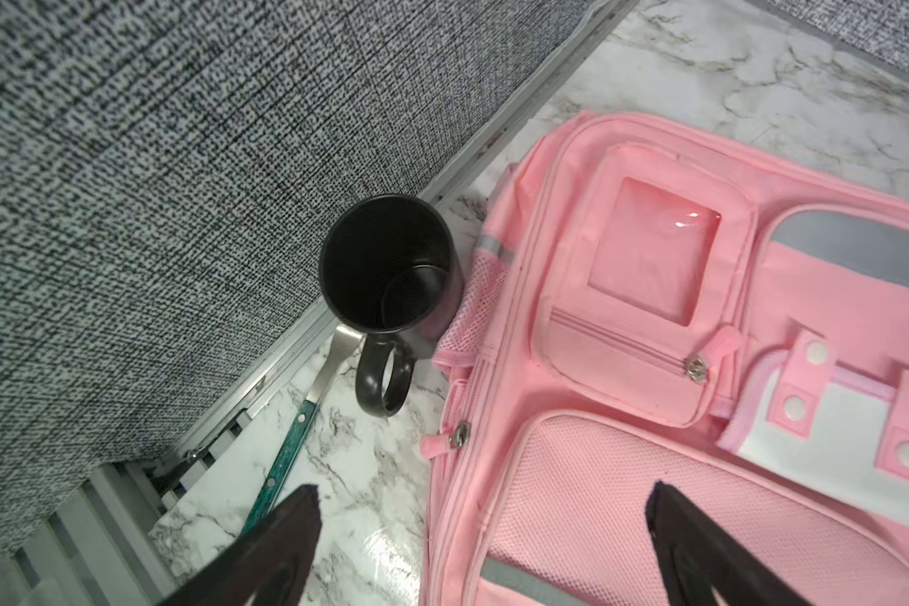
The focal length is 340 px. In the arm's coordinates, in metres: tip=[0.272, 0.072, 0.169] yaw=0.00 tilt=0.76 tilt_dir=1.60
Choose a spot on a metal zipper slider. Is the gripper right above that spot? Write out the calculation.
Metal zipper slider: at (457, 435)
Where the gripper would land: (478, 459)
Error right in the image: about -0.012 m
Error up in the image: about 0.010 m
Image right, in the arm's axes = (cos(yaw), sin(yaw)) = (cos(0.00), sin(0.00)) = (1.000, 0.000)
Image up, in the arm's axes = (-sin(yaw), cos(yaw)) = (0.000, 1.000)
Move = error right * image right + error up * image up = -0.012 * (1.000, 0.000) + 0.010 * (0.000, 1.000) = (-0.012, 0.010) m
Target = tip + move = (0.272, 0.072) + (-0.012, 0.010) = (0.260, 0.082) m
Distance to move = sqrt((-0.012)^2 + 0.010^2) = 0.016 m
Lined up (within 0.02 m)? 0.016 < 0.02, so yes
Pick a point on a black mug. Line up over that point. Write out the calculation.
Black mug: at (387, 267)
Where the gripper would land: (478, 459)
Error right in the image: about -0.069 m
Error up in the image: about 0.120 m
Image right, in the arm's axes = (cos(yaw), sin(yaw)) = (cos(0.00), sin(0.00)) = (1.000, 0.000)
Image up, in the arm's axes = (-sin(yaw), cos(yaw)) = (0.000, 1.000)
Move = error right * image right + error up * image up = -0.069 * (1.000, 0.000) + 0.120 * (0.000, 1.000) = (-0.069, 0.120) m
Target = tip + move = (0.272, 0.072) + (-0.069, 0.120) = (0.203, 0.192) m
Distance to move = sqrt((-0.069)^2 + 0.120^2) = 0.138 m
Lined up before the move (within 0.02 m)? 0.138 >= 0.02, so no
